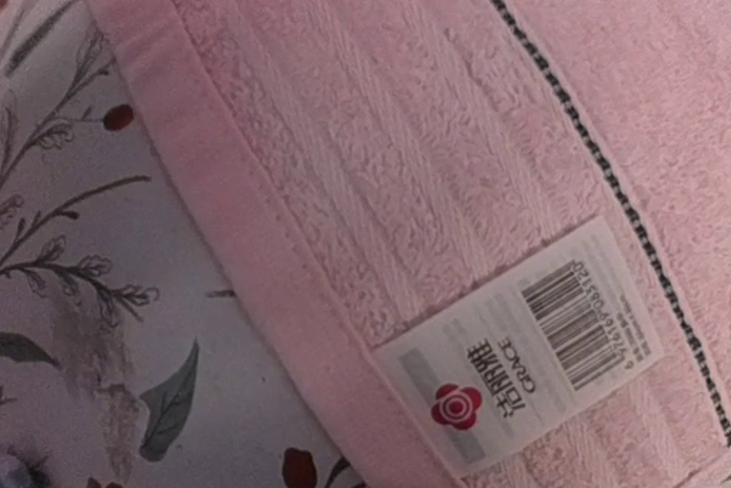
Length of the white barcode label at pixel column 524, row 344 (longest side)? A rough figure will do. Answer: about 2 inches
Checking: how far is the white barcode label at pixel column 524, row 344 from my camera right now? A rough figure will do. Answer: about 4 inches
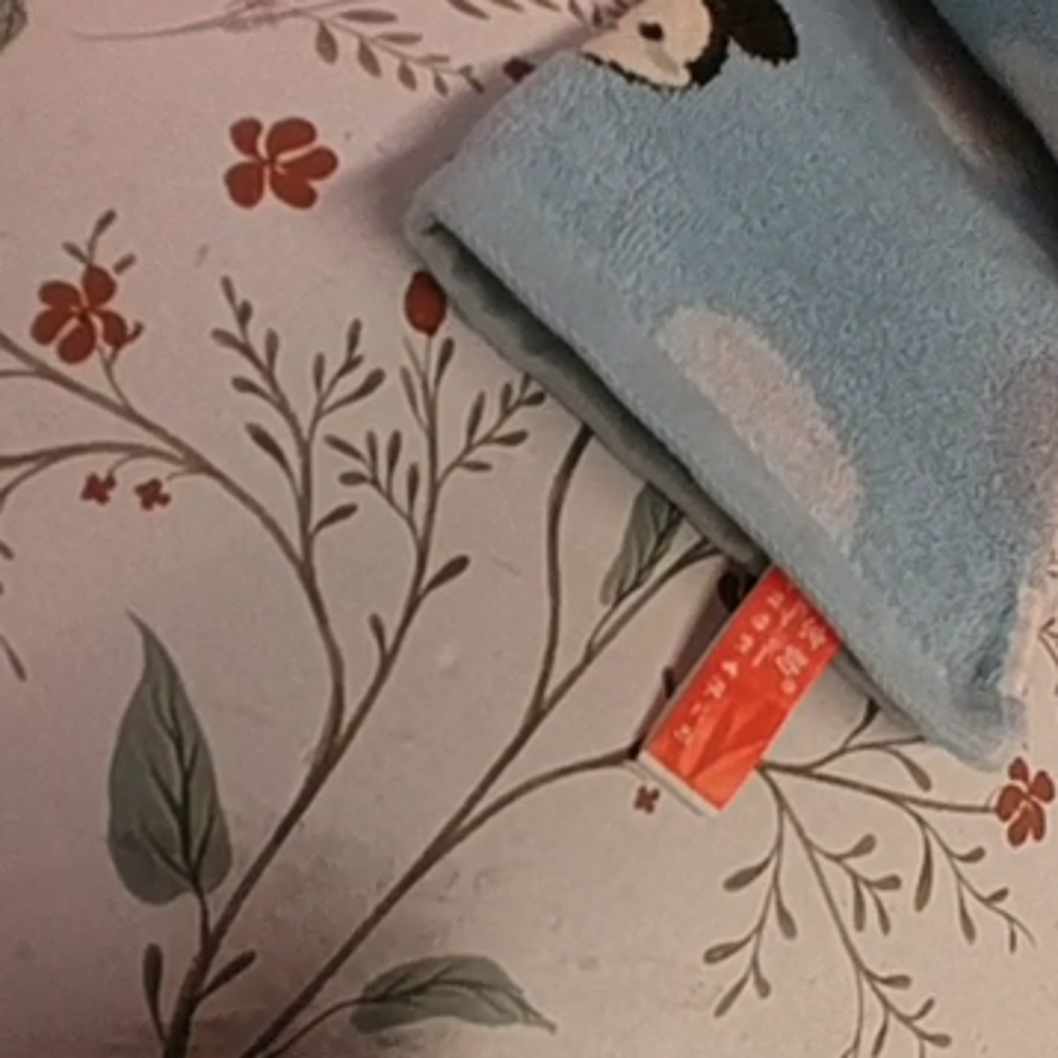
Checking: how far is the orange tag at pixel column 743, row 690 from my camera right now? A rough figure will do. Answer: about 6 inches
